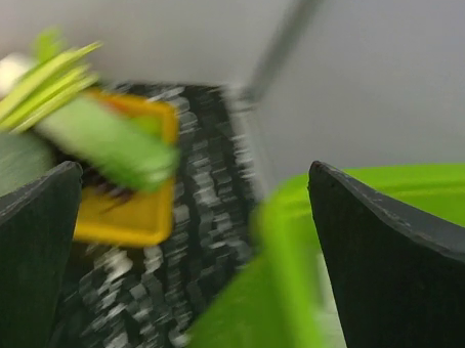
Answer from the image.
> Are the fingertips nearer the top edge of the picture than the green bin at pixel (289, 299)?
yes
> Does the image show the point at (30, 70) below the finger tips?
no
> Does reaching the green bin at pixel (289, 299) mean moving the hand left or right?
right
